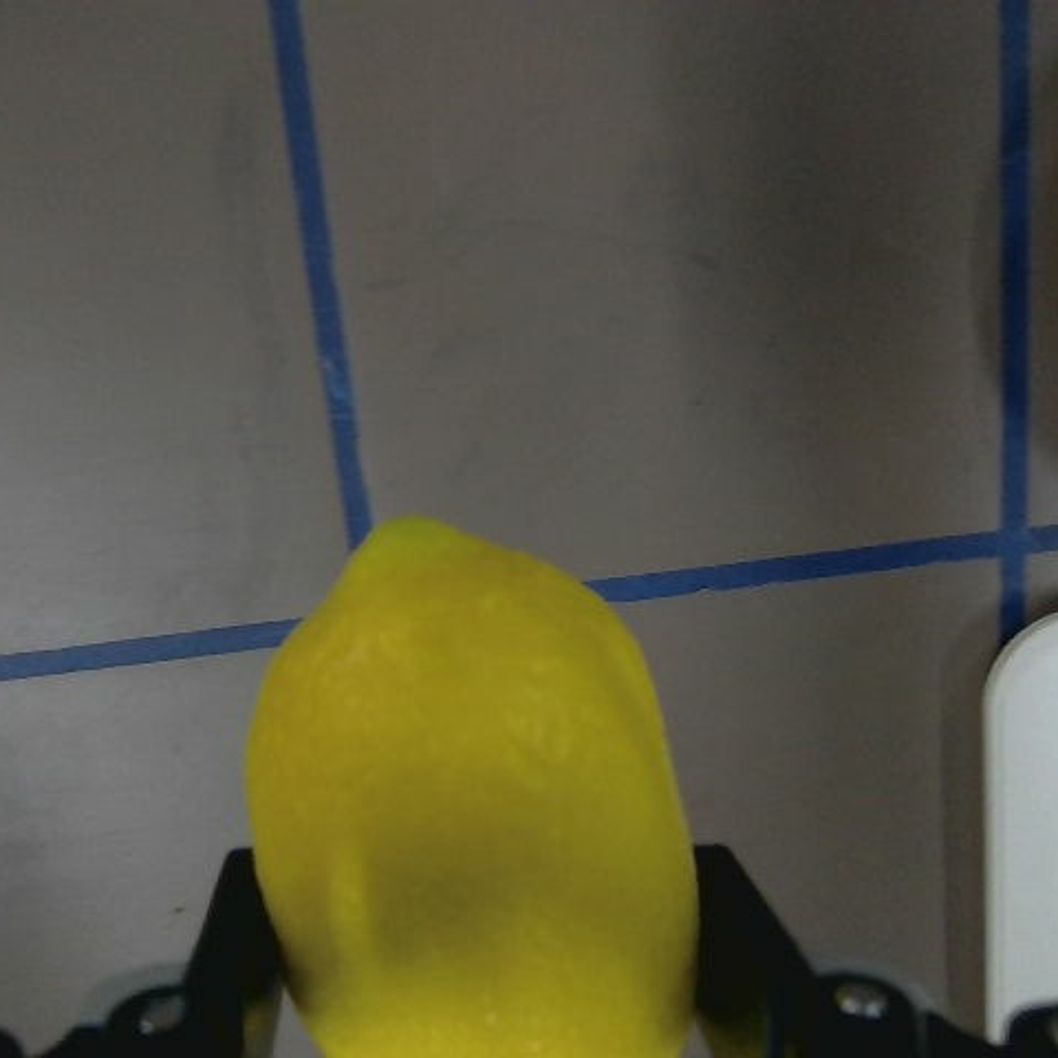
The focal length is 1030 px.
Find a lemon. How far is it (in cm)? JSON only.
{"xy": [477, 860], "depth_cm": 12.2}
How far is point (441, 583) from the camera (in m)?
0.13
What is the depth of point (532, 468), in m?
0.37
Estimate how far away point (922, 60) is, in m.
0.34
